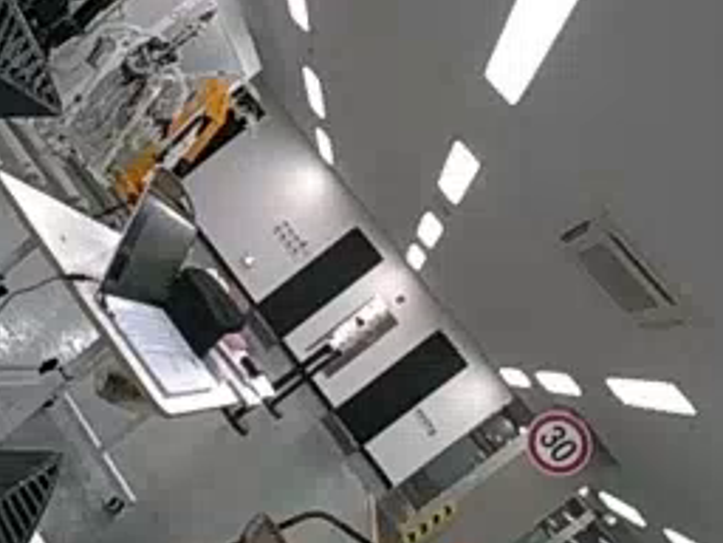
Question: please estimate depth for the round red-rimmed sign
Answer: It's 14.9 ft away.

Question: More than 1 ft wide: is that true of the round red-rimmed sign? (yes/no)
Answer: yes

